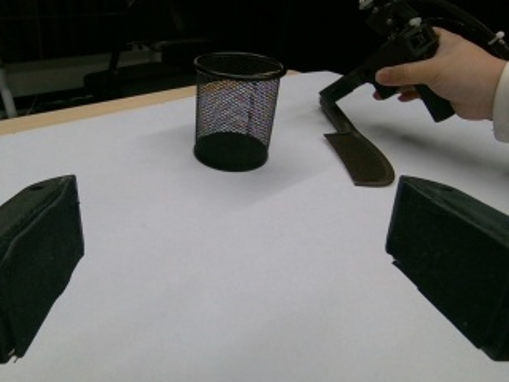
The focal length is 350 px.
Prompt: The cup: how wide?
A) 8 centimeters
B) 4 centimeters
Response: A

Prompt: How long is the cup at its longest point?
A) 125 centimeters
B) 58 centimeters
C) 13 centimeters
D) 27 centimeters
Response: C

Prompt: what is distance of the blade seen at <363, 159> to the camera
A) 79 centimeters
B) 55 centimeters
C) 27 centimeters
D) 39 centimeters
Response: D

